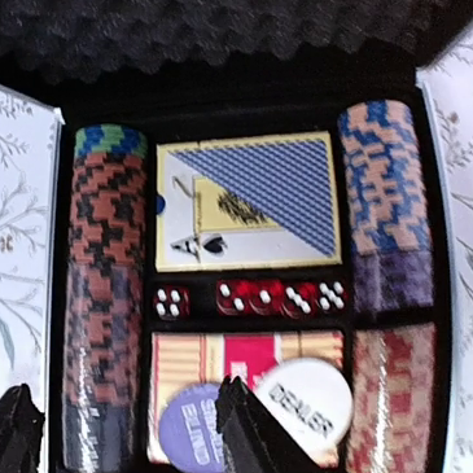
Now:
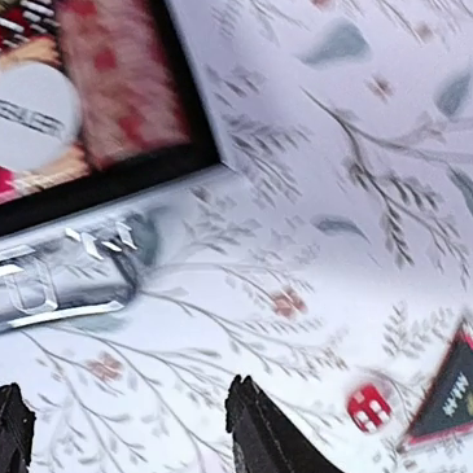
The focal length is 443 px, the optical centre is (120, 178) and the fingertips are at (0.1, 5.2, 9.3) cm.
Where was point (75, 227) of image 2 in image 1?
out of view
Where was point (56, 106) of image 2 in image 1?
[334, 412]
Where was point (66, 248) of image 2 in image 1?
out of view
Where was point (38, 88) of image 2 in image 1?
[323, 391]
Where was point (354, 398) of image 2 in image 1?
out of view
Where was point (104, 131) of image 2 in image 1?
[375, 456]
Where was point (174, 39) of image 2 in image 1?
[446, 384]
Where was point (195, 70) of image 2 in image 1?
[450, 413]
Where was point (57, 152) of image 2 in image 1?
[320, 448]
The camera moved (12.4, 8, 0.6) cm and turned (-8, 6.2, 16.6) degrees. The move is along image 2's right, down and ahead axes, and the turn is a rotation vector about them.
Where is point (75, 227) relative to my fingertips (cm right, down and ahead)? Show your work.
In image 1: out of view, so can't triangulate
Depth ≈ 17.2 cm
Right of the camera = (x - centre x) * depth / focal length = (75 - 120) * 17.2 / 443 = -1.7 cm
Down from the camera = (y - centre y) * depth / focal length = (227 - 178) * 17.2 / 443 = 1.9 cm
From the fingertips = (right, down, depth) - fingertips = (-1.7, 1.9, 17.2) - (0.1, 5.2, 9.3) = (-1.8, -3.3, 7.9) cm
Between the fingers? no
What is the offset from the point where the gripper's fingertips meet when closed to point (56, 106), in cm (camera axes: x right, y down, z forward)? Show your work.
In image 1: (334, 412)
Lens distortion: too large to triangulate
Depth ≈ 17.8 cm
Right of the camera = (x - centre x) * depth / focal length = (56 - 120) * 17.8 / 443 = -2.6 cm
Down from the camera = (y - centre y) * depth / focal length = (106 - 178) * 17.8 / 443 = -2.9 cm
From the fingertips = (right, down, depth) - fingertips = (-2.6, -2.9, 17.8) - (0.1, 5.2, 9.3) = (-2.7, -8.1, 8.5) cm
Between the fingers? no
